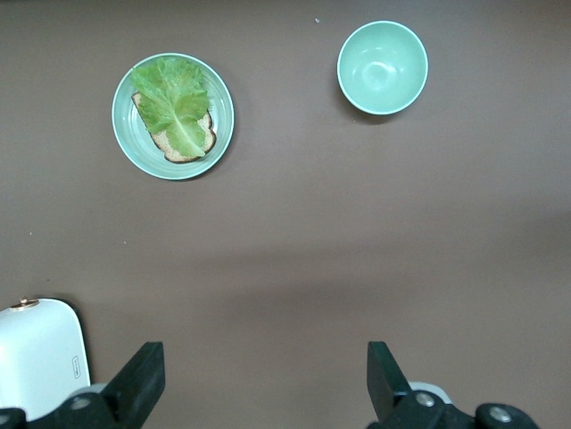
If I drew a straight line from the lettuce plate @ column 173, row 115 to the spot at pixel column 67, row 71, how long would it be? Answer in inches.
8.3 inches
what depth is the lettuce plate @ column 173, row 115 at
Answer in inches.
21.4 inches
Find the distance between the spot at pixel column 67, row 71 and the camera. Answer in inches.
22.6 inches
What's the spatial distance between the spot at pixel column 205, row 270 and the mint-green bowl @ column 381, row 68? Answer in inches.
17.6 inches
